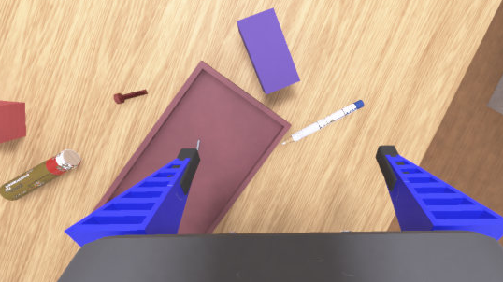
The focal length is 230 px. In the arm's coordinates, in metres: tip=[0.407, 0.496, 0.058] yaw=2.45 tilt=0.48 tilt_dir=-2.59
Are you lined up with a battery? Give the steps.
Battery: at (40, 175)
Going straight down, the gripper lands at: (265, 110)
Error right in the picture ≈ -0.234 m
Error up in the picture ≈ -0.058 m
Picture right, in the arm's axes = (cos(yaw), sin(yaw)) = (cos(2.45), sin(2.45)) = (-0.770, 0.638)
Picture up, in the arm's axes = (-sin(yaw), cos(yaw)) = (-0.638, -0.770)
Move = error right × picture right + error up × picture up = -0.234 × (-0.770, 0.638) + (-0.058) × (-0.638, -0.770) = (0.217, -0.105) m
Goal = tip + move = (0.407, 0.496) + (0.217, -0.105) = (0.624, 0.391) m
Length of the move = √(0.217² + (-0.105)²) = 0.241 m
Lined up (within 0.02 m)? 0.241 ≥ 0.02, so no
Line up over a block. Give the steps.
Block: at (267, 50)
Going straight down, the gripper lands at: (265, 110)
Error right in the picture ≈ 0.001 m
Error up in the picture ≈ 0.063 m
Picture right, in the arm's axes = (cos(yaw), sin(yaw)) = (cos(2.45), sin(2.45)) = (-0.770, 0.638)
Picture up, in the arm's axes = (-sin(yaw), cos(yaw)) = (-0.638, -0.770)
Move = error right × picture right + error up × picture up = 0.001 × (-0.770, 0.638) + 0.063 × (-0.638, -0.770) = (-0.041, -0.048) m
Goal = tip + move = (0.407, 0.496) + (-0.041, -0.048) = (0.366, 0.448) m
Length of the move = √((-0.041)² + (-0.048)²) = 0.063 m
Lined up before moving (within 0.02 m)? 0.063 ≥ 0.02, so no
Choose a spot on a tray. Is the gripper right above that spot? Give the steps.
Tray: at (222, 148)
Going straight down, the gripper lands at: (265, 110)
Error right in the picture ≈ -0.054 m
Error up in the picture ≈ -0.047 m
Picture right, in the arm's axes = (cos(yaw), sin(yaw)) = (cos(2.45), sin(2.45)) = (-0.770, 0.638)
Picture up, in the arm's axes = (-sin(yaw), cos(yaw)) = (-0.638, -0.770)
Move = error right × picture right + error up × picture up = -0.054 × (-0.770, 0.638) + (-0.047) × (-0.638, -0.770) = (0.072, 0.002) m
Goal = tip + move = (0.407, 0.496) + (0.072, 0.002) = (0.479, 0.498) m
Length of the move = √(0.072² + 0.002²) = 0.072 m
Lined up (within 0.02 m)? 0.072 ≥ 0.02, so no
